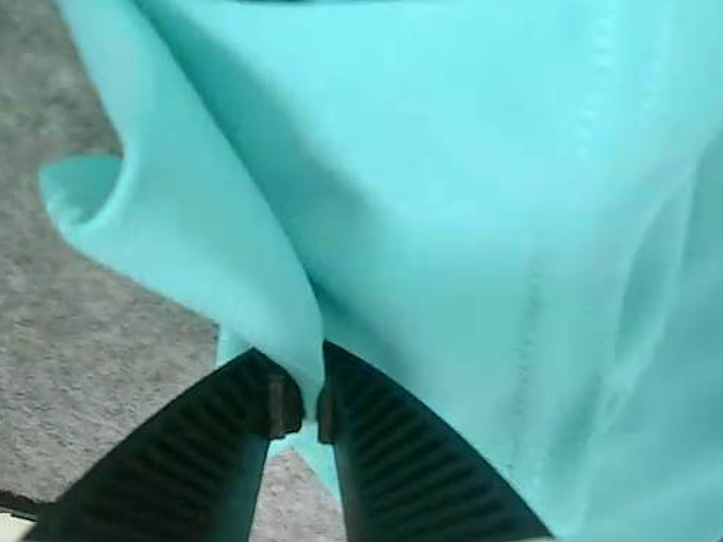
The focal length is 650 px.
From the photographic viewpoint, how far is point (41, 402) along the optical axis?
7.65 inches

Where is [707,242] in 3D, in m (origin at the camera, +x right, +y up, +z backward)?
(0.065, 0.005, -0.124)

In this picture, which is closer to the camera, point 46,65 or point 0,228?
point 46,65

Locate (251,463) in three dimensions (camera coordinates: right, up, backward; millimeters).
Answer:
(-17, -30, -104)

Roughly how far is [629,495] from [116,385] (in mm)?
142

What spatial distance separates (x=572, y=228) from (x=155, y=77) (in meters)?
0.08

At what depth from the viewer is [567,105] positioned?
107 mm

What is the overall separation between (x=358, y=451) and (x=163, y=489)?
3.0 centimetres

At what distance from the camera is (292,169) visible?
0.12 m

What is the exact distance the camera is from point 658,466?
0.17 metres

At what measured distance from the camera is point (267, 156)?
0.12 meters

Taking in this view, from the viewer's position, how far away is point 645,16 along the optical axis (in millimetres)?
96

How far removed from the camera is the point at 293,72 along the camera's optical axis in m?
0.11

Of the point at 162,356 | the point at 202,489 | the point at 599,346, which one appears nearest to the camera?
the point at 202,489

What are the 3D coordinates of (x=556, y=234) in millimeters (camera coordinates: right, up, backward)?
(37, 7, -124)

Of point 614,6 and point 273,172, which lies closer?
point 614,6

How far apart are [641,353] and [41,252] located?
138mm

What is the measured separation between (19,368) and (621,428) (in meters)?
0.16

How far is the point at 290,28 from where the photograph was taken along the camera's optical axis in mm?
105

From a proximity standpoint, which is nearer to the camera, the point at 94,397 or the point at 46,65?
the point at 46,65

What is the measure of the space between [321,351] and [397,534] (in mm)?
53

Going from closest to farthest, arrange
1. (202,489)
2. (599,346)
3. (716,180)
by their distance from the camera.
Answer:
1. (202,489)
2. (716,180)
3. (599,346)

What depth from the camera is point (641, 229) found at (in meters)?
0.12
